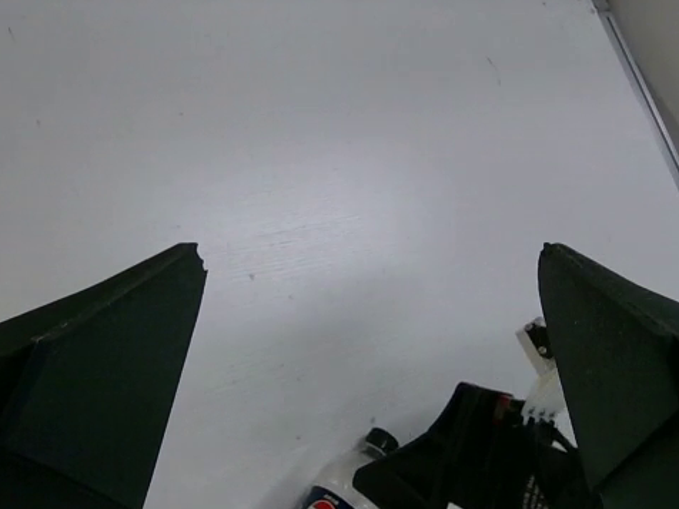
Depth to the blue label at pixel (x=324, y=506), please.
~430 mm

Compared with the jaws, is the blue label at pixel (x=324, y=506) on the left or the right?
left

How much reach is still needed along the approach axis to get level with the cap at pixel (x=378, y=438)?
~58 mm

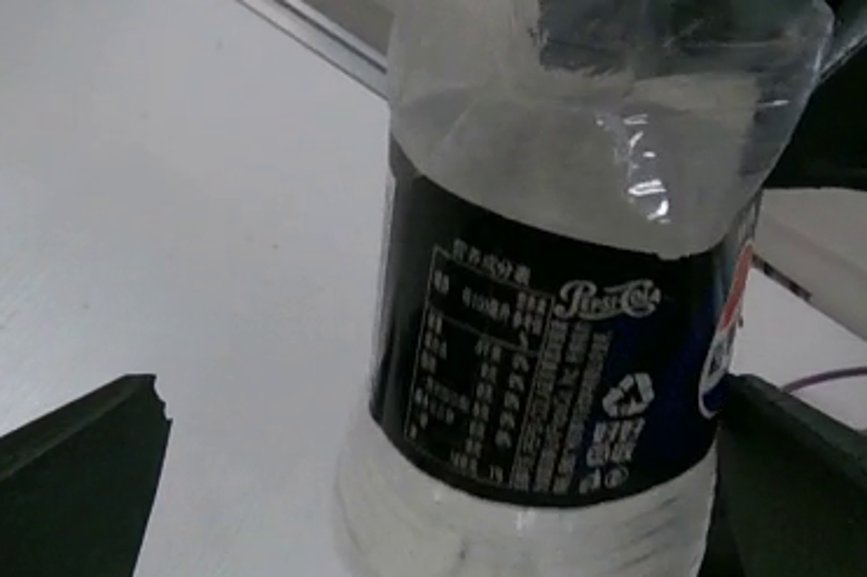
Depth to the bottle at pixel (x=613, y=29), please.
~97 mm

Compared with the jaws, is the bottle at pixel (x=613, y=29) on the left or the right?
right

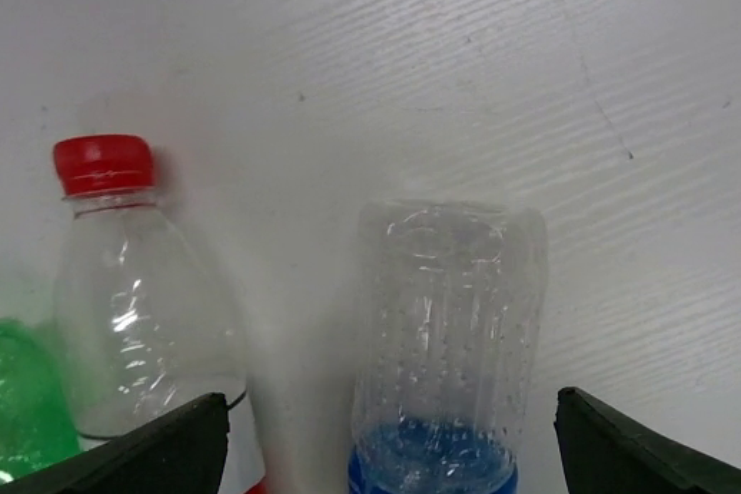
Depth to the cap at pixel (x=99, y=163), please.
~190 mm

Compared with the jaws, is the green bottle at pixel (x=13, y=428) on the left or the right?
left

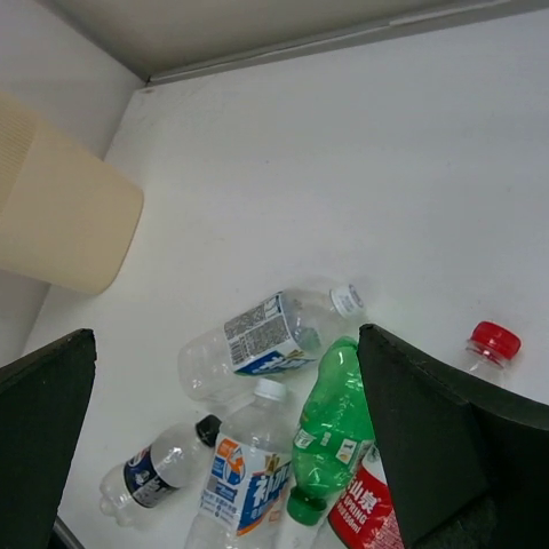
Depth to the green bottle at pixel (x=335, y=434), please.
~353 mm

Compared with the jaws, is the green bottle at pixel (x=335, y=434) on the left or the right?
right

